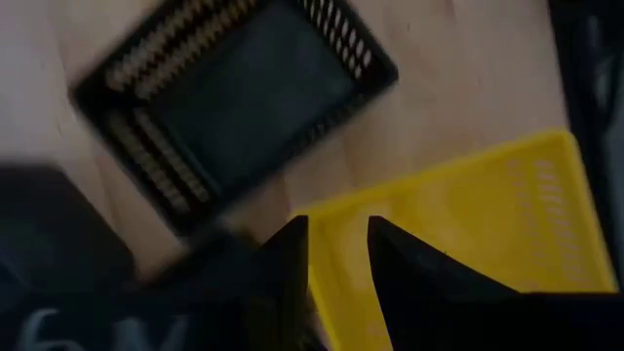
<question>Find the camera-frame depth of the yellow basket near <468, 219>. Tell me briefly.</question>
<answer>Close to 0.215 m.</answer>
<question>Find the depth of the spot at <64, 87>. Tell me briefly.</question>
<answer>Close to 0.238 m.</answer>
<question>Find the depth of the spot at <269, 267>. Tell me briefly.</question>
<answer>Close to 0.068 m.</answer>
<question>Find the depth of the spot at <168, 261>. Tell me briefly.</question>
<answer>Close to 0.246 m.</answer>
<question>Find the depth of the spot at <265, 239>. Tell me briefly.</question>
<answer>Close to 0.240 m.</answer>
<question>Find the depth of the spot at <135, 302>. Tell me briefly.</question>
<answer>Close to 0.034 m.</answer>
